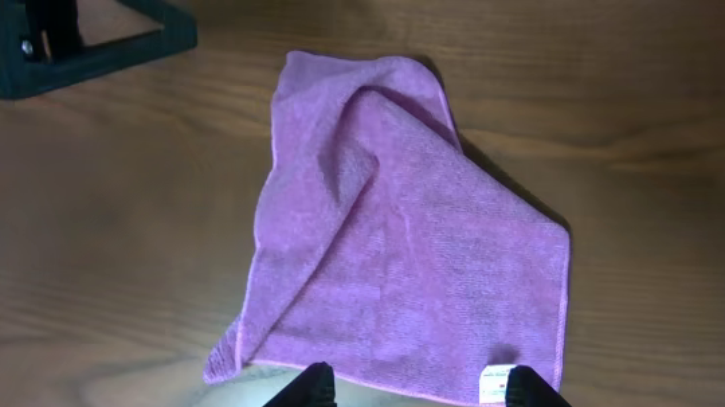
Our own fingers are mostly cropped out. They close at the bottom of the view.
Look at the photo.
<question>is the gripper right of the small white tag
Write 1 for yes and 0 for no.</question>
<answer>0</answer>
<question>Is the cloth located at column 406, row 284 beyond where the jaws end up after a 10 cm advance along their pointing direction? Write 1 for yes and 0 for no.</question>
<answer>1</answer>
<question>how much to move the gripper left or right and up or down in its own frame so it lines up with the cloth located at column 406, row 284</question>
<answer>Left: 1.1 cm, down: 9.4 cm.</answer>
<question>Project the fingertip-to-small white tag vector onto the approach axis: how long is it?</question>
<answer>17.1 cm.</answer>
